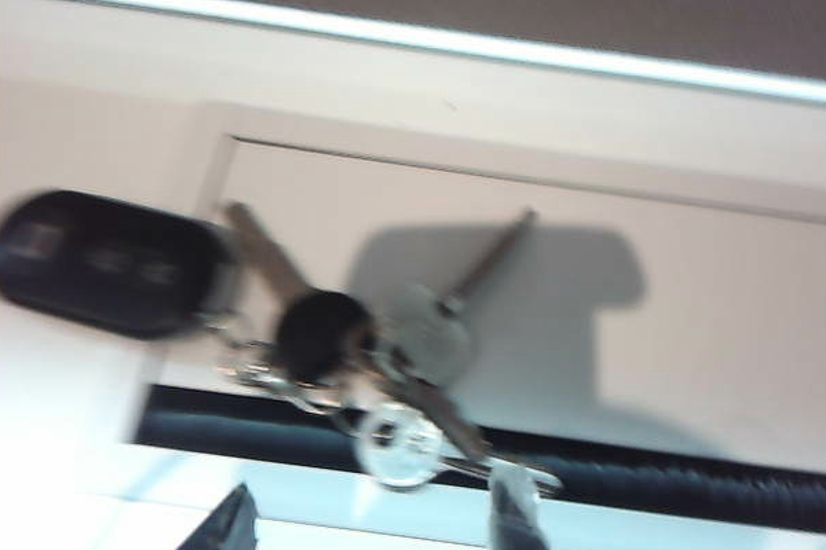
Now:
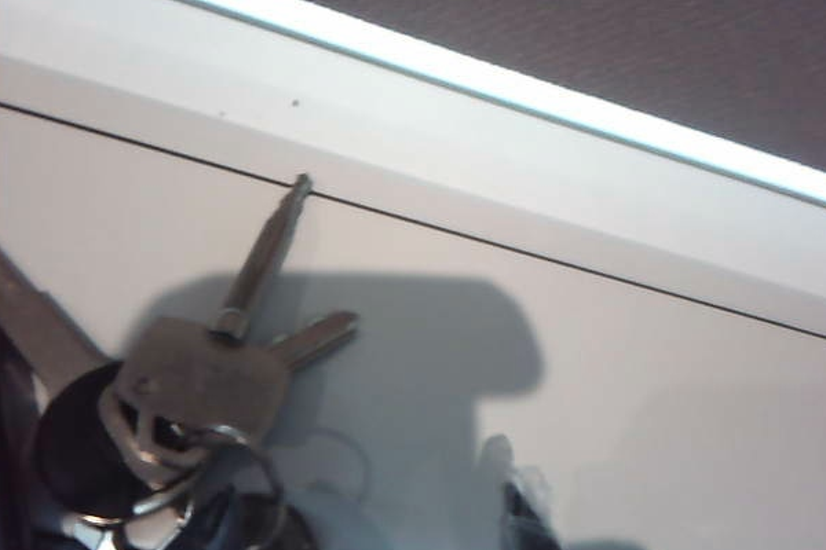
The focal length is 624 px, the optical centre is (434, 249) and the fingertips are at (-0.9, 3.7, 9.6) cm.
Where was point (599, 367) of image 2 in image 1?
[691, 282]
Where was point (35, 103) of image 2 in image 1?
[274, 137]
